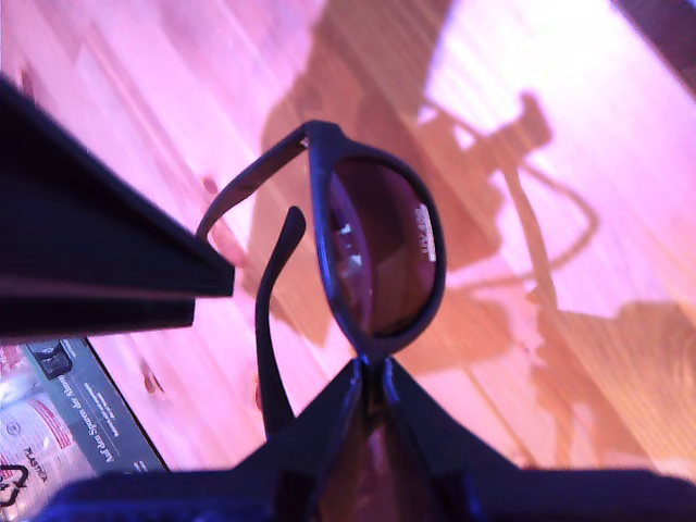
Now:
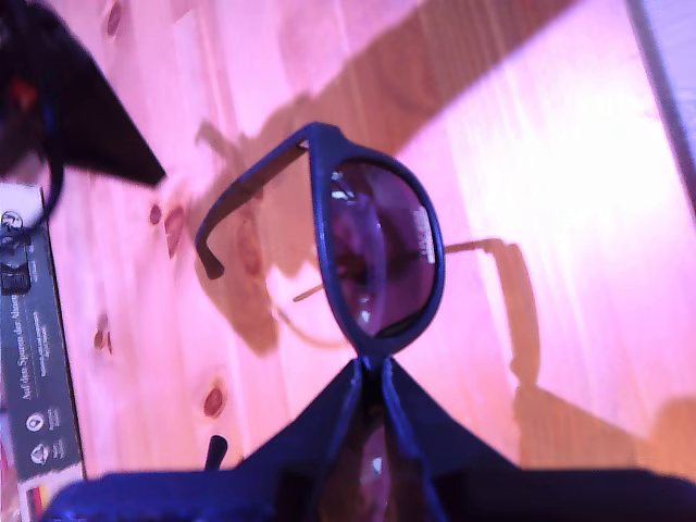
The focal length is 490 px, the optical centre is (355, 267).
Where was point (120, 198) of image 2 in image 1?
hidden
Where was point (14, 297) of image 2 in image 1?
[61, 377]
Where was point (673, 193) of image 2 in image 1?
out of view
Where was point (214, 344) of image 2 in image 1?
[240, 345]
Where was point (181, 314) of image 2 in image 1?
[202, 331]
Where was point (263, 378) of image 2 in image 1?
[294, 358]
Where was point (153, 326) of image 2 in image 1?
[185, 352]
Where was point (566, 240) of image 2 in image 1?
[504, 92]
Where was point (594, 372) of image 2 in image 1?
[586, 213]
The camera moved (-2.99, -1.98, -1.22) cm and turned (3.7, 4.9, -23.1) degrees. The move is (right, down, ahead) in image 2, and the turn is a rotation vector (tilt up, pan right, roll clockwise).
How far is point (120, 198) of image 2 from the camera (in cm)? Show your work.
Match in image 1: hidden, so can't triangulate
Depth: about 41.7 cm
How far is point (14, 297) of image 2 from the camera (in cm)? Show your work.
Match in image 1: (61, 377)
Lens distortion: small
With the camera's turn undone = (61, 377) rotated by (-3.7, -4.9, 23.1) degrees = (-29, 275)
Parallax in x = -29 - 14 = -43 px
Pixels from centre = -29 - 355 = -384 px
Depth = (focal length * move right - pixels from centre * move ahead) / parallax = (490 * (-2.99) - (-384) * (-1.22)) / (-43) = (-1465.1 - 468.48) / (-43) = -1933.58 / (-43) = 45.0 cm
